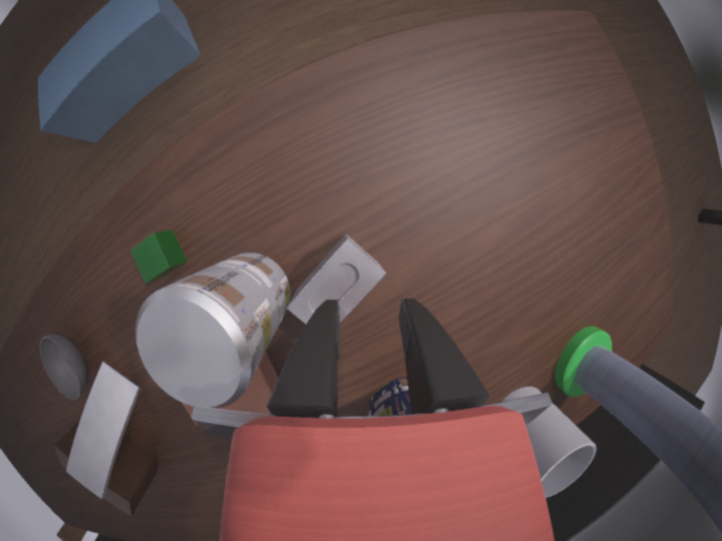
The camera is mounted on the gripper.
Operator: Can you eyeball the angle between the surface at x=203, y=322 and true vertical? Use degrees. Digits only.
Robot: 90
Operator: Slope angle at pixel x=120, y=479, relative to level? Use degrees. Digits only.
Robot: 90
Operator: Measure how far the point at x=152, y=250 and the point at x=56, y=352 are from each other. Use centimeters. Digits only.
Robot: 26.3
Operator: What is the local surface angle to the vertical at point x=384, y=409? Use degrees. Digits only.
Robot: 5
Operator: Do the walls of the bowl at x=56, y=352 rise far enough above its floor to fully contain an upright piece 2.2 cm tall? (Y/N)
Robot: Y
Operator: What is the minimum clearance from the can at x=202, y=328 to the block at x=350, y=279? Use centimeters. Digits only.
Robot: 0.5
